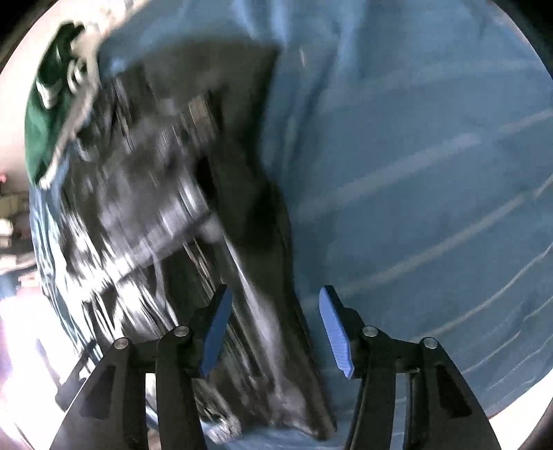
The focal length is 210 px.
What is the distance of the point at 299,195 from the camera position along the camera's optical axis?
0.17 metres

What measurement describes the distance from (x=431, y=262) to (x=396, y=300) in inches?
1.78

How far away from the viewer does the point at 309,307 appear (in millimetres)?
176

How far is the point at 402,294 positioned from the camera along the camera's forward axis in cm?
15.5

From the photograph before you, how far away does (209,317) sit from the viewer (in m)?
0.09

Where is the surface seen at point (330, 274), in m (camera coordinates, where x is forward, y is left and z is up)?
(0.169, -0.046, -0.032)

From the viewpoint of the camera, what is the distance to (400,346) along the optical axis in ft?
0.21

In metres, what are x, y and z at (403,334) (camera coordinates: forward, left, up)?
(0.158, -0.121, -0.094)

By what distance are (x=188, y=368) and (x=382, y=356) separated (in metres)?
0.07

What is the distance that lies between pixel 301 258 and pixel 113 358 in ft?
0.49

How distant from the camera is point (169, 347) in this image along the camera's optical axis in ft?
0.21

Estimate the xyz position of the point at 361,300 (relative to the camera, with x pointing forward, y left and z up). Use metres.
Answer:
(0.165, -0.074, -0.056)

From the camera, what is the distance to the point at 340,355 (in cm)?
7.5

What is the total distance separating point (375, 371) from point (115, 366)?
0.09 meters

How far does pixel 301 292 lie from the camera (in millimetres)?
176

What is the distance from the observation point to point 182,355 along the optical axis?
0.06 m
